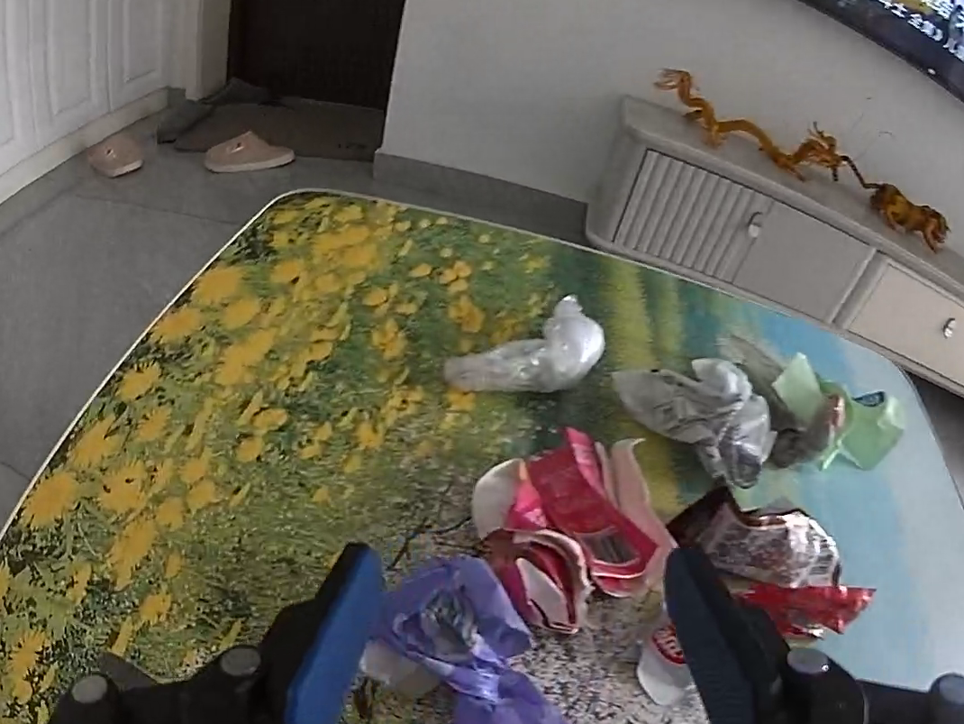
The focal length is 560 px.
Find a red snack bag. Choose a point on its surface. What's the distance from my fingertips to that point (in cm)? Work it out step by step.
Where the fingertips would meet: pixel (523, 548), depth: about 13.1 cm
Red snack bag: pixel (564, 475), depth: about 24.3 cm
Ahead = object depth - fingertip depth = 24.3 - 13.1 = 11.2 cm
Right of the fingertips: about 1.8 cm
Down from the fingertips: about -0.3 cm
Distance = sqrt(ahead^2 + right^2 + down^2) = sqrt(11.2^2 + 1.8^2 + (-0.3)^2) = 11.3 cm
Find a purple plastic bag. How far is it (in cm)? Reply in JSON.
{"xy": [453, 618], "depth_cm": 16.5}
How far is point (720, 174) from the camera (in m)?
1.006
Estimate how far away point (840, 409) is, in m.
0.269
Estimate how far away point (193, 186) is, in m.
1.251
